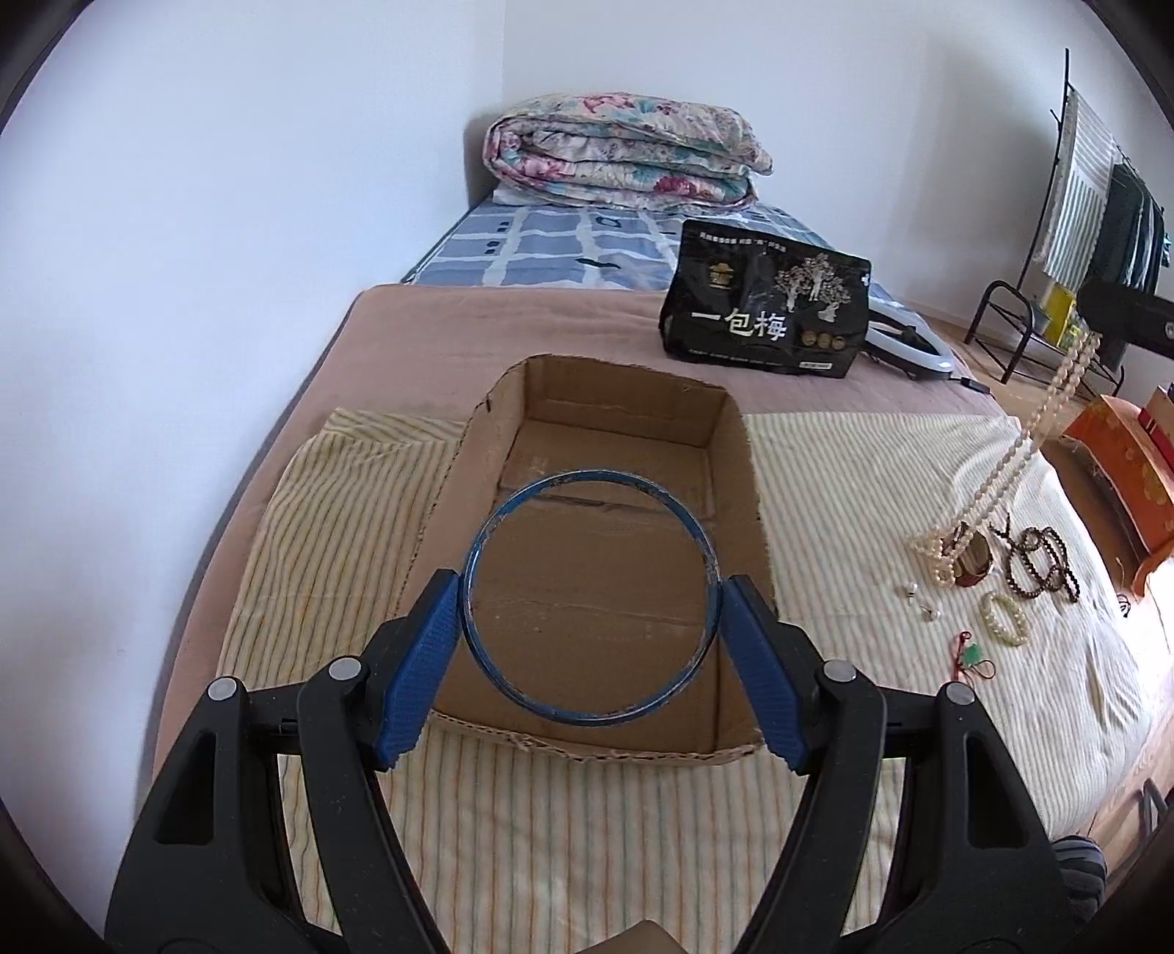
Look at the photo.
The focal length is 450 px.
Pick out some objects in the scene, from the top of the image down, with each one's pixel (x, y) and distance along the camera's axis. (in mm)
- folded floral quilt: [626, 150], 932 mm
- black snack bag: [737, 296], 429 mm
- cardboard box: [588, 596], 262 mm

